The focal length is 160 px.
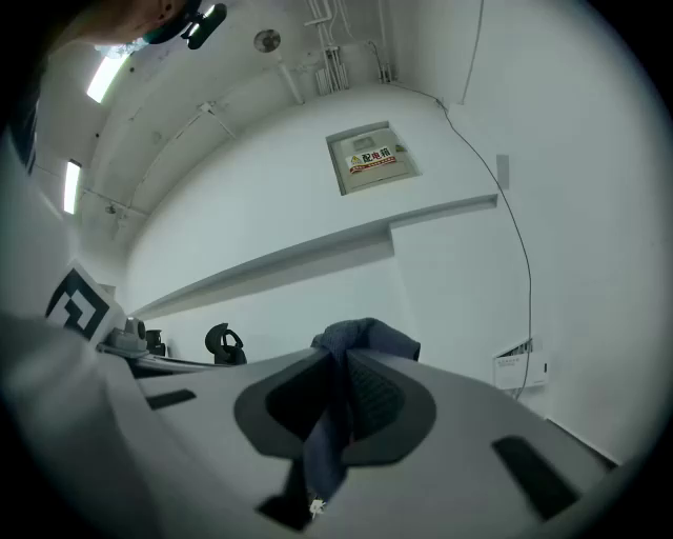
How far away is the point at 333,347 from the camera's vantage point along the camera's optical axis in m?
0.103

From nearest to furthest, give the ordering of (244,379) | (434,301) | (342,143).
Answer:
(244,379) → (434,301) → (342,143)

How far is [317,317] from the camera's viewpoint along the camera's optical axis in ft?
2.869

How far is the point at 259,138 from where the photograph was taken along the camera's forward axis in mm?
1112

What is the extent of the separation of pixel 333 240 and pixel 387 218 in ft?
0.995

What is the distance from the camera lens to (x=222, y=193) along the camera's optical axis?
1067 mm

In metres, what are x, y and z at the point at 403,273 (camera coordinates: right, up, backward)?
(0.296, -0.016, -0.708)

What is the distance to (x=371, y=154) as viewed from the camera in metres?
0.845

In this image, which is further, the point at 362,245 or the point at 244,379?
the point at 362,245

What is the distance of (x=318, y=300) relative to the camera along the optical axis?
35.01 inches

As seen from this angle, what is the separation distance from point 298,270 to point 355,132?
3.380 ft

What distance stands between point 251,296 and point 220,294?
1.157 feet

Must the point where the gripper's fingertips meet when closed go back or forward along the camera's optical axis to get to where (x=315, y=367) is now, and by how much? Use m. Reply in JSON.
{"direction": "back", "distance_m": 0.022}

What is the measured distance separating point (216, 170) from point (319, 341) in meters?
1.944

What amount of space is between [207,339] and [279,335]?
0.412 metres

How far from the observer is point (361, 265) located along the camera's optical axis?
0.864 meters

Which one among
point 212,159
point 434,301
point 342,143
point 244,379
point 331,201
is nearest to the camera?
point 244,379

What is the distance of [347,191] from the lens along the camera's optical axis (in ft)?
2.739

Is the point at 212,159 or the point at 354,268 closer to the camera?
the point at 354,268

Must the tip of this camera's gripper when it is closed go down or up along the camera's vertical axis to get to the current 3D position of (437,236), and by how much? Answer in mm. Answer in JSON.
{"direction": "up", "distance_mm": 216}

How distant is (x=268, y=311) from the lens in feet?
3.130

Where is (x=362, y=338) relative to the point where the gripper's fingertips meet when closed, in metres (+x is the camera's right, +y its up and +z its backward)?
(0.024, 0.003, -0.003)

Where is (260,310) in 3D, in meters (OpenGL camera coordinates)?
(-0.525, -0.267, -0.970)

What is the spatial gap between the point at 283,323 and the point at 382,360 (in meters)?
0.954

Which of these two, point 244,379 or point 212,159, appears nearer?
point 244,379

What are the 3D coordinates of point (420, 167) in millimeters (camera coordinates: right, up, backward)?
(435, 550, -717)

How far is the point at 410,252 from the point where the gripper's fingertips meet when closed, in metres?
0.711
